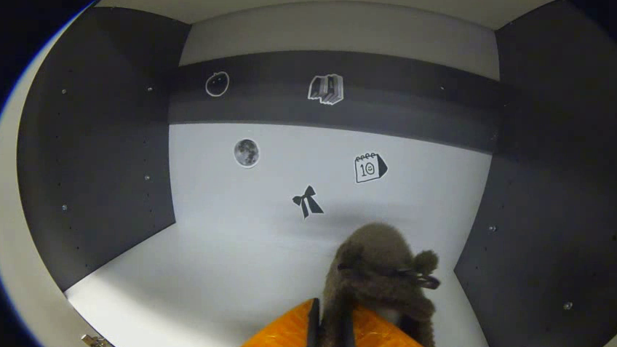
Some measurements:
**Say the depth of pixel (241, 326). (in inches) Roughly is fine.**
~7 inches

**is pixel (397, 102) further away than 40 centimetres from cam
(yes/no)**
no

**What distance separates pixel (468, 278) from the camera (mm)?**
~216 millimetres

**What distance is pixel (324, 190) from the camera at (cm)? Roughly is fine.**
~30 centimetres

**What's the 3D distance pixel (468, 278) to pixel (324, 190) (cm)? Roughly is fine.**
~24 centimetres

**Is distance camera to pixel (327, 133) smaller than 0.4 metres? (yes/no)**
yes

